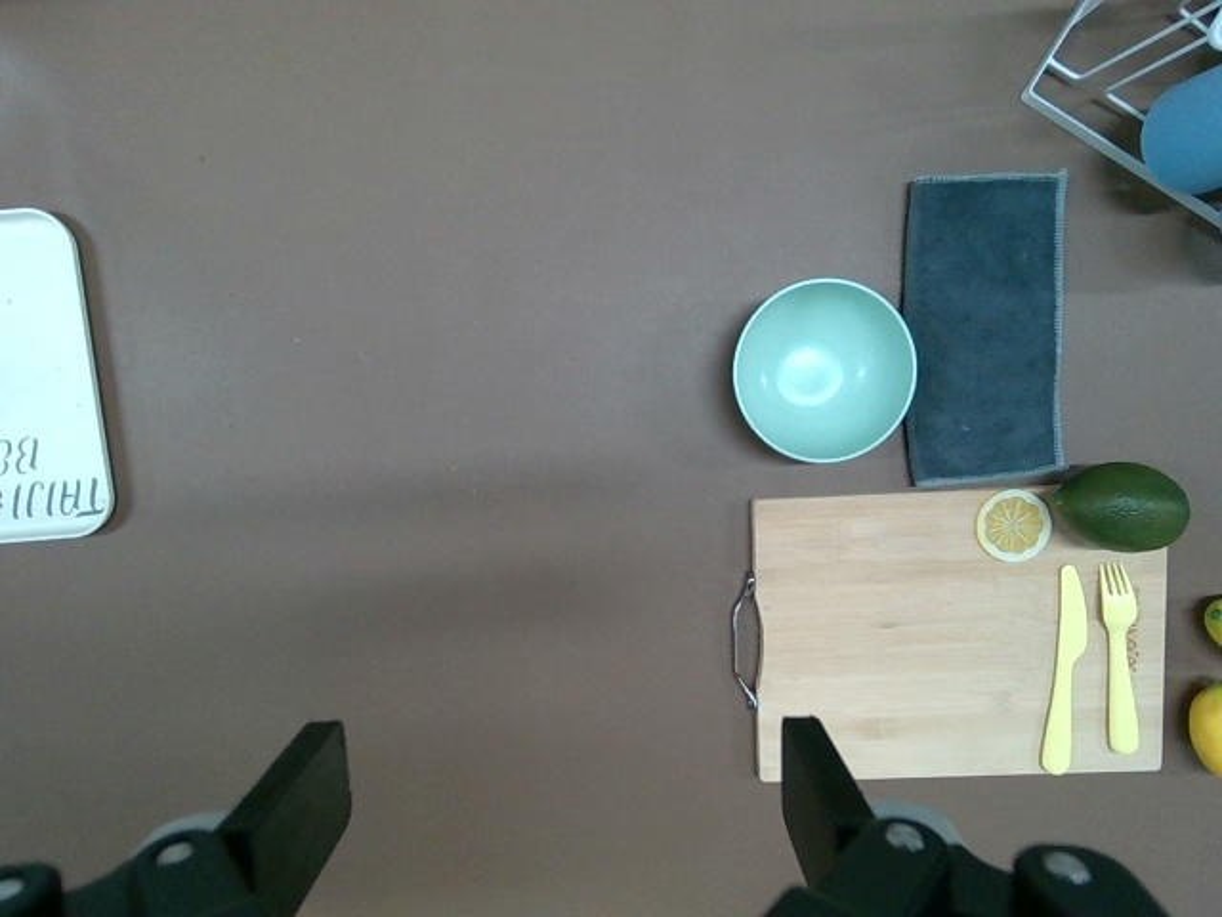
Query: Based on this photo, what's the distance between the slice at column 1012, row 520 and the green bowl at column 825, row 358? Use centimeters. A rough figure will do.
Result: About 20 cm
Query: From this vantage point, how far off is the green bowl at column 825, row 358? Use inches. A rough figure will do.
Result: About 23 in
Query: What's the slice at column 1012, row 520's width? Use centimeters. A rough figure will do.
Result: About 6 cm
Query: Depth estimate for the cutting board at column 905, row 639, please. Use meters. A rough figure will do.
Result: About 0.59 m
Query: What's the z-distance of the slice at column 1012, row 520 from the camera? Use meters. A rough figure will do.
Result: About 0.58 m
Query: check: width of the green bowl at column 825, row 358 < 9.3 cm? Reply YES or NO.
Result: NO
